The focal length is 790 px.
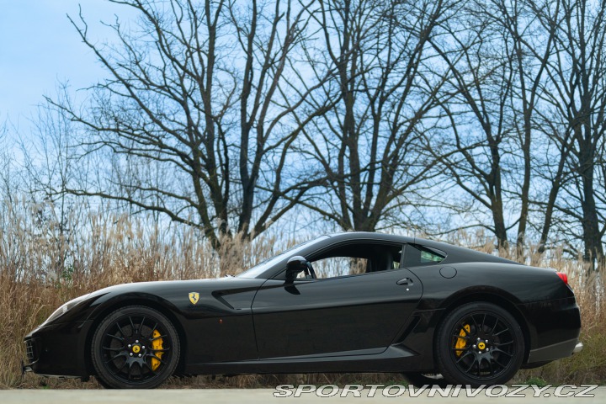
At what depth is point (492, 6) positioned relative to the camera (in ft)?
78.9

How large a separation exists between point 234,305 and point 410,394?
1816 mm

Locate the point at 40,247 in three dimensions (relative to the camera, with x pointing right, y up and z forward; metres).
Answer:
(-3.89, -0.68, 11.78)

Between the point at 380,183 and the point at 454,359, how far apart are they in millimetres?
14413

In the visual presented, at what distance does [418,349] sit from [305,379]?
3484mm

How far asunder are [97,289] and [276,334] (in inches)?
202

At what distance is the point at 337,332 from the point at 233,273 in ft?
20.3

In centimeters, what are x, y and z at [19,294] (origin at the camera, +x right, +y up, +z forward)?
(-380, -124, 1065)

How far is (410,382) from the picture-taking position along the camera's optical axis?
340 inches

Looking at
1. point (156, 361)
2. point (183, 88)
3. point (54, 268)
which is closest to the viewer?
point (156, 361)

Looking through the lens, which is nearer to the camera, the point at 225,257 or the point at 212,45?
the point at 225,257

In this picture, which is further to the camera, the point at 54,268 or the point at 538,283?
the point at 54,268

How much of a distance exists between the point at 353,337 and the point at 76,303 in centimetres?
242

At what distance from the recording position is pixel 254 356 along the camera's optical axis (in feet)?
22.3

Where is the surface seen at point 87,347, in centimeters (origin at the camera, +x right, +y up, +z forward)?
(-182, -123, 673)

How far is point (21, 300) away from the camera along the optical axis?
10.6 meters

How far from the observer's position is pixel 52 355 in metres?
6.79

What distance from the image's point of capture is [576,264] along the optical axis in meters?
14.5

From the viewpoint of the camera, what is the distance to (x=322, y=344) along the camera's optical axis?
22.6 ft

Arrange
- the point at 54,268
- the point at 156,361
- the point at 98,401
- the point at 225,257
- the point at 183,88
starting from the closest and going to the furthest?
the point at 98,401 < the point at 156,361 < the point at 54,268 < the point at 225,257 < the point at 183,88

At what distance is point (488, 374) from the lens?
712 cm

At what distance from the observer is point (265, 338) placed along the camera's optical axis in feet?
22.4

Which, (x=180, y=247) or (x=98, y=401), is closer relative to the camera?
(x=98, y=401)
